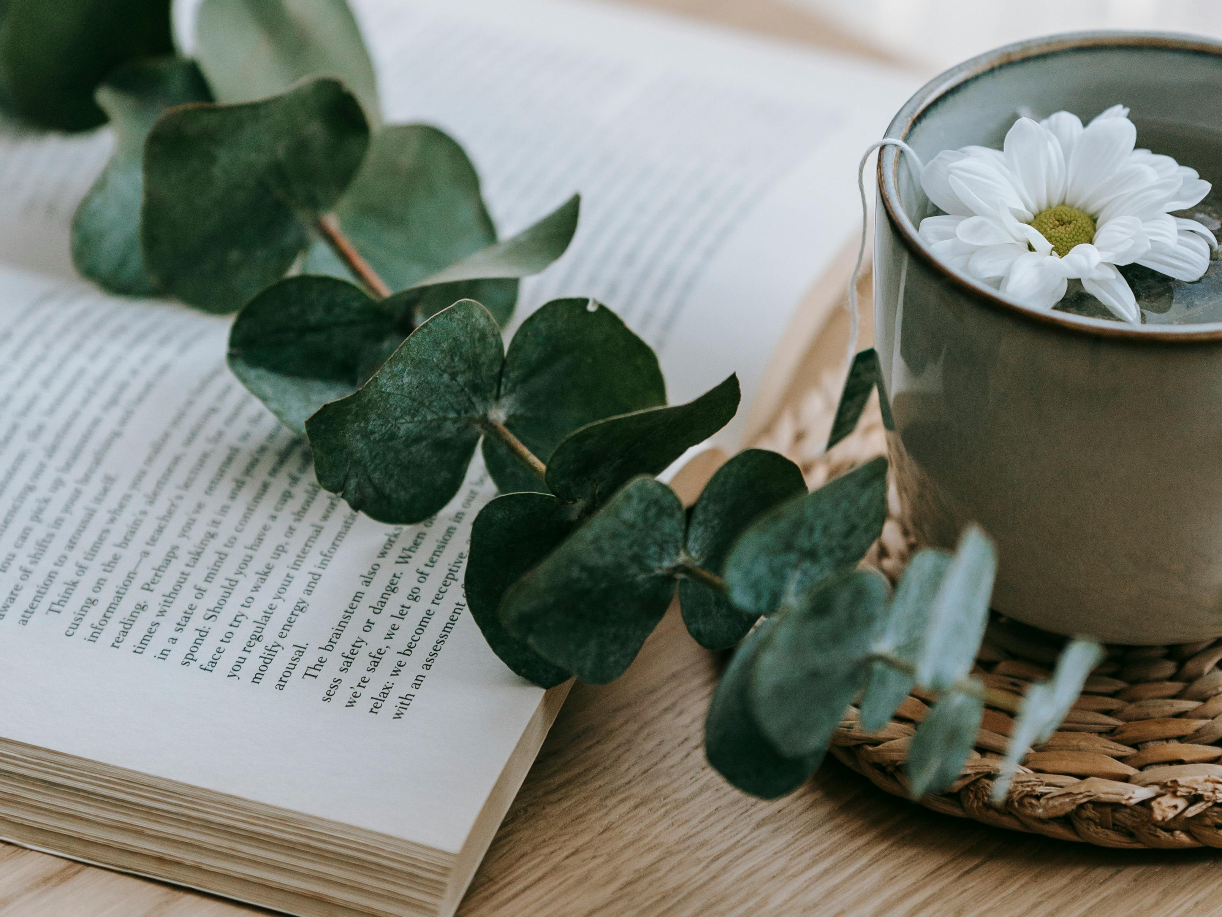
To fit around the white daisy flower @ (x=1065, y=212), the fingers should spread 4.4 centimetres.
